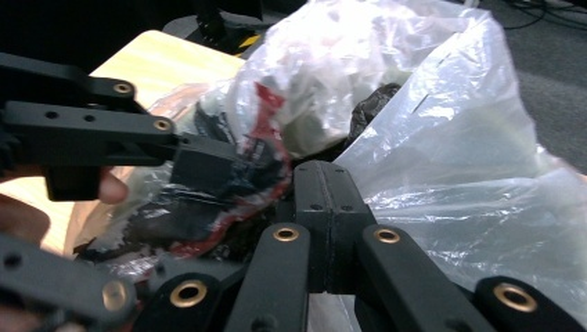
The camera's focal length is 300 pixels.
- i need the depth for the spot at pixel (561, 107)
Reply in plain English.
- From the lens, the spot at pixel (561, 107) is about 1.167 m away.
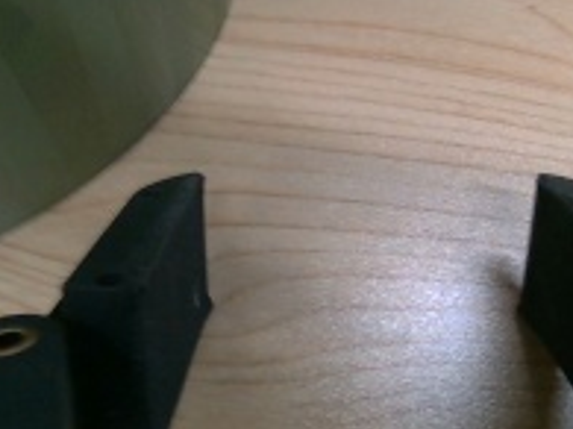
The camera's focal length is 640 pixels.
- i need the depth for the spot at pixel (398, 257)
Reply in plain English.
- From the lens, the spot at pixel (398, 257) is about 0.114 m away.
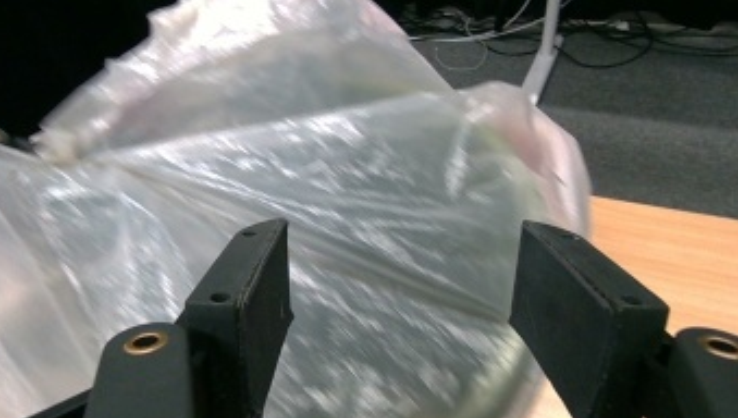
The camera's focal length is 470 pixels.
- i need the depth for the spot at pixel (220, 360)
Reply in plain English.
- From the lens, the spot at pixel (220, 360) is about 0.068 m away.
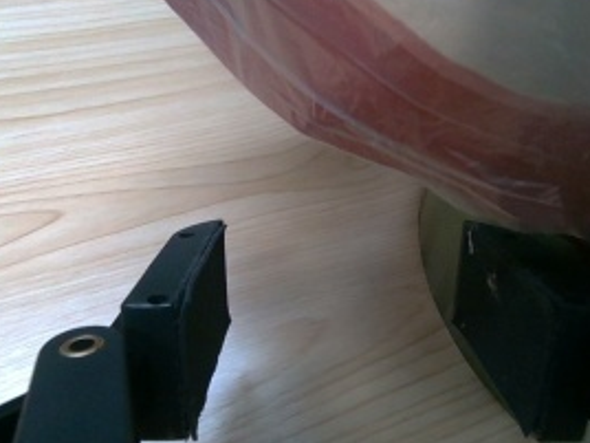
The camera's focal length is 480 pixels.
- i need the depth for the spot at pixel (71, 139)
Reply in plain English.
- From the lens, the spot at pixel (71, 139) is about 0.173 m away.
